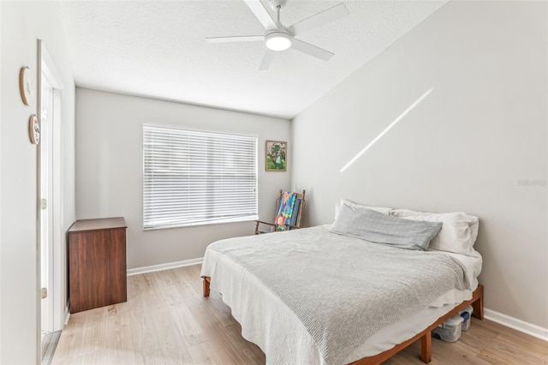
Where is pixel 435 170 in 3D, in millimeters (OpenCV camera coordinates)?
(1703, -131, 2748)

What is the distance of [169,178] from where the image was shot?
366 centimetres

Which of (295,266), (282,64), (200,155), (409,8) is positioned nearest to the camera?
(295,266)

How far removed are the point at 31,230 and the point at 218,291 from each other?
146cm

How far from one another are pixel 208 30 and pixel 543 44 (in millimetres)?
2815

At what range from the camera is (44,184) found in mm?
2096

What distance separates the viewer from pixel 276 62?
3.05 m

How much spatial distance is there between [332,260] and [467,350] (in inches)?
45.4

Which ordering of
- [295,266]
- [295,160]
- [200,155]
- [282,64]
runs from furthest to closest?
[295,160] > [200,155] > [282,64] > [295,266]

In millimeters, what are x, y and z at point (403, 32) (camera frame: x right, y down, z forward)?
(1469, -1692, 2949)

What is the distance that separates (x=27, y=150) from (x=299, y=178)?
3.71 m

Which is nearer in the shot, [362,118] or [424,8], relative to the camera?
[424,8]

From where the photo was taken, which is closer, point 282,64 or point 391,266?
point 391,266

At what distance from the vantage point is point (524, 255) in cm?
219

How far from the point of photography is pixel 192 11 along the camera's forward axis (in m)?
2.22

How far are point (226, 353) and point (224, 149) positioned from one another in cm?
287

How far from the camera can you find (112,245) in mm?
2600

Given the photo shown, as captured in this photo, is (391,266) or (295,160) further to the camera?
(295,160)

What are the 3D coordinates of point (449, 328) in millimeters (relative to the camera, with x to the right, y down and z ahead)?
(1359, 1128, 2012)

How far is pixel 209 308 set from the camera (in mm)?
2523

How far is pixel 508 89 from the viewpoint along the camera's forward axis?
2.27m

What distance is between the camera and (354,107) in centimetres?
356

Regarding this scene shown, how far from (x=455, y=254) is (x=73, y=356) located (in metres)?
3.12
